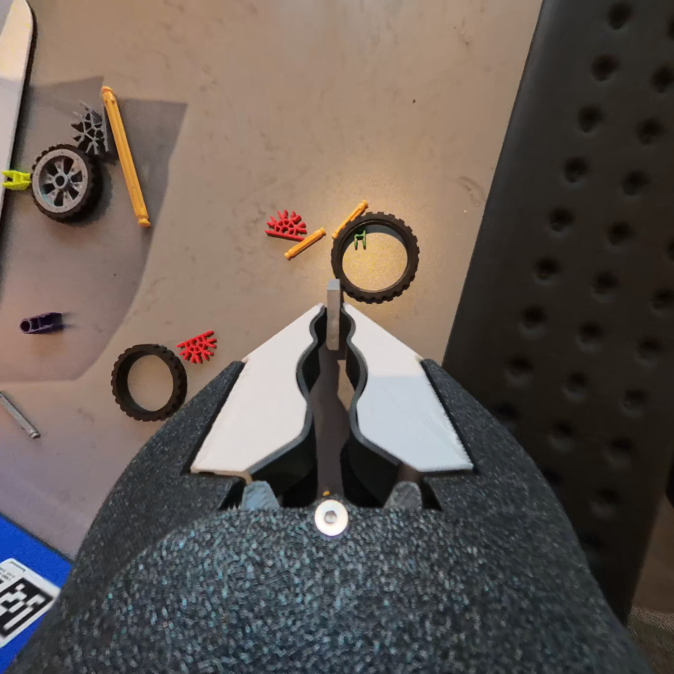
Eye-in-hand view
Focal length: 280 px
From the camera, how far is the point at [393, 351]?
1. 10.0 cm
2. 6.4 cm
1
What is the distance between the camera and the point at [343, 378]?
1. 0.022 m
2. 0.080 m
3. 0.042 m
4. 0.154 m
4
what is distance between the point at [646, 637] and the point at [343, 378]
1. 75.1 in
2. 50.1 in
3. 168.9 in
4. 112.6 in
2
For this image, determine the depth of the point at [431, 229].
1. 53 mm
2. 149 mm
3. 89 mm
2
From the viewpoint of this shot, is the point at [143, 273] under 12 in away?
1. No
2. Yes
2
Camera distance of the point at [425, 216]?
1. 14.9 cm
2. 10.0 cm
1
